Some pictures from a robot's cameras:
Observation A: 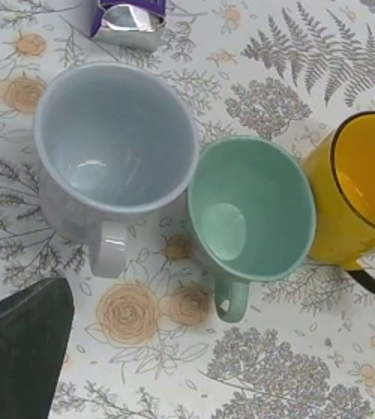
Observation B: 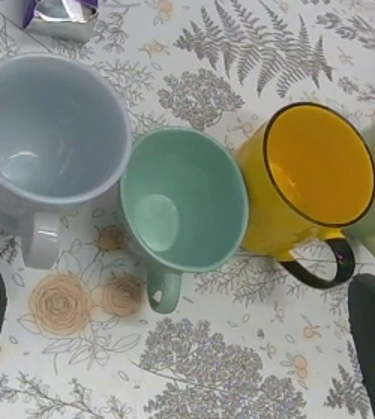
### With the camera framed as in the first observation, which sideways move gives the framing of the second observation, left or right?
right

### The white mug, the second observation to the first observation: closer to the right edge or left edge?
right edge

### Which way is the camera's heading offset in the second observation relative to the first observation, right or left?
right

